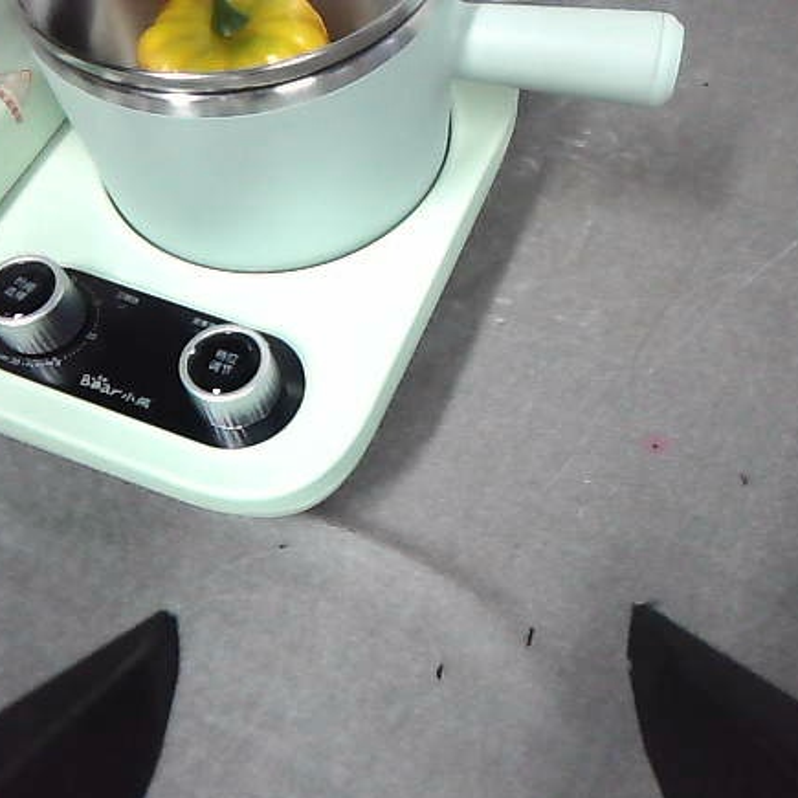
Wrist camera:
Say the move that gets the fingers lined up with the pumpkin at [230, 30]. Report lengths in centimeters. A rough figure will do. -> left 7 centimeters / up 10 centimeters
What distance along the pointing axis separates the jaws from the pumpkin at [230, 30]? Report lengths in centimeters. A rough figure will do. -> 25 centimeters
